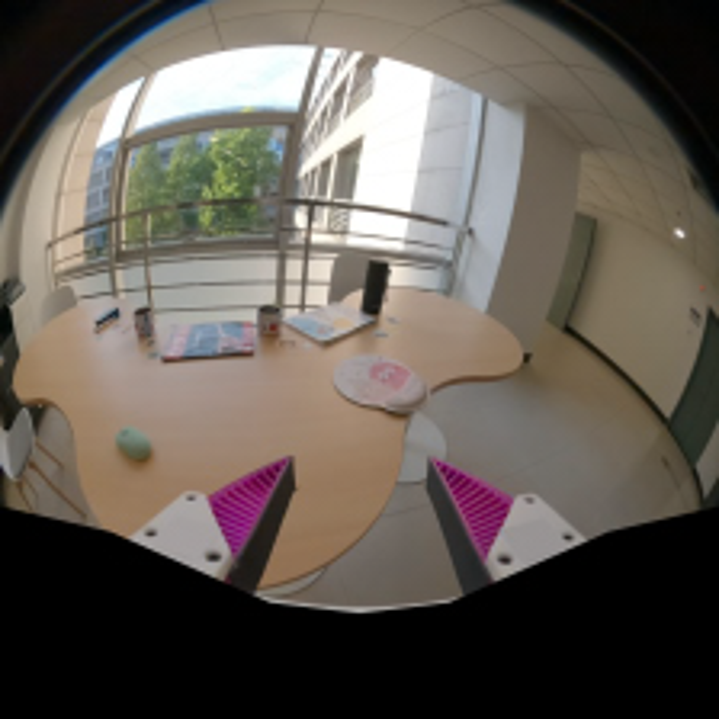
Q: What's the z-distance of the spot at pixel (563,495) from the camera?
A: About 1.24 m
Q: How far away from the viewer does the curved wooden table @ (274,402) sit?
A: About 0.59 m
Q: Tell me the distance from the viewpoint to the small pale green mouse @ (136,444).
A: About 0.37 m
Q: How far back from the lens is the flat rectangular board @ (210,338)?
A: About 0.76 m
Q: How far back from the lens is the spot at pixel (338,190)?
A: About 2.04 m
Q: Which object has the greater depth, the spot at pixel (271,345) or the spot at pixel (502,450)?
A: The spot at pixel (502,450)
